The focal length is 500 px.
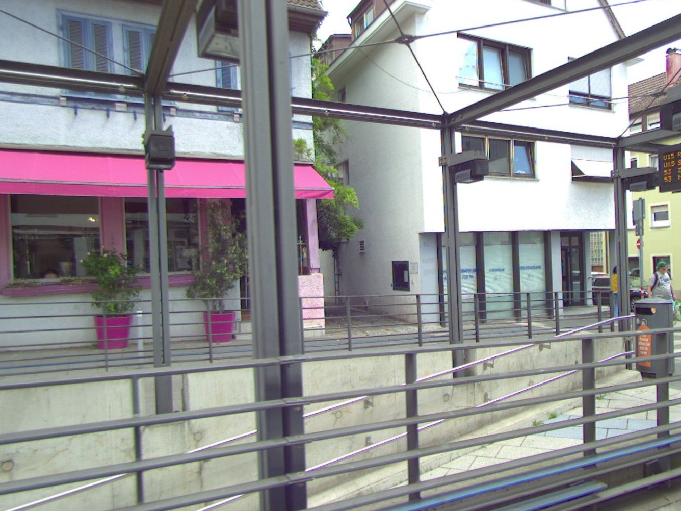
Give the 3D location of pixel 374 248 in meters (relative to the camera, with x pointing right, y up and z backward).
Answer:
(1.11, 0.21, -15.96)

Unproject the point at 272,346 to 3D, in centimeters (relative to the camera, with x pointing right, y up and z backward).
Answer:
(-128, -167, -970)

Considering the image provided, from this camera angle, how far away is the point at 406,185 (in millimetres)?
14035

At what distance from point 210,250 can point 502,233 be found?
28.6 feet

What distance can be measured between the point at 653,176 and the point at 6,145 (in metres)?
10.7

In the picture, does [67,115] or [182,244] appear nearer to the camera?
[67,115]

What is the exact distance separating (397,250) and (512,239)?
12.0ft

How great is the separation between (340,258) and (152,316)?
48.3ft

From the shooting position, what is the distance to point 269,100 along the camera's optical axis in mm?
1503

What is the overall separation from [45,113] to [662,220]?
96.8ft

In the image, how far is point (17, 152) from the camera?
9.43 meters

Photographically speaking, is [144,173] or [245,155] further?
[144,173]

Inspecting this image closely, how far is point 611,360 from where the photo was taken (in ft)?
21.3

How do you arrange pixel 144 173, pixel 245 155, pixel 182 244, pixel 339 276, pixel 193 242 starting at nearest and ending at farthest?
pixel 245 155 → pixel 144 173 → pixel 193 242 → pixel 182 244 → pixel 339 276

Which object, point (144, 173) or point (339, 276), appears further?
point (339, 276)

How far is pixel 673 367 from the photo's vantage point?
7.00 m

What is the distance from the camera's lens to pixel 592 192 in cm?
1640

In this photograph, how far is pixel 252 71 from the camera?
1359 mm

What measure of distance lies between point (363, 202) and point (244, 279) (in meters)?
15.3

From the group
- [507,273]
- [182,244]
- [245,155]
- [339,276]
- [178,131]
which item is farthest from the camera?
[339,276]

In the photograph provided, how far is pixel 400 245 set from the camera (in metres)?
14.4

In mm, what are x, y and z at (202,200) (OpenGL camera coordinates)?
(-2970, 1135, -11126)

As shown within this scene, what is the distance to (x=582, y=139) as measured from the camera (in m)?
6.41
